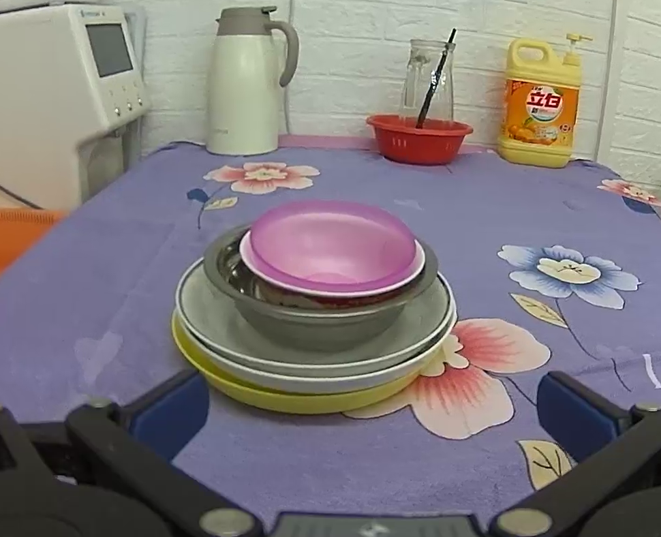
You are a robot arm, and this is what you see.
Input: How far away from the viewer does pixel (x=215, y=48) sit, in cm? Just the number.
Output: 79.1
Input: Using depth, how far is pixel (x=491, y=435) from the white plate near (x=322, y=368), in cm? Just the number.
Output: 9.8
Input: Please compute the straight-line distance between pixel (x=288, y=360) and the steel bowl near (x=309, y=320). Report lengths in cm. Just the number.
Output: 2.8
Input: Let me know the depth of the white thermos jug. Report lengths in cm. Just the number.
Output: 79.4
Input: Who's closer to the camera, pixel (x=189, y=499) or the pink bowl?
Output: pixel (x=189, y=499)
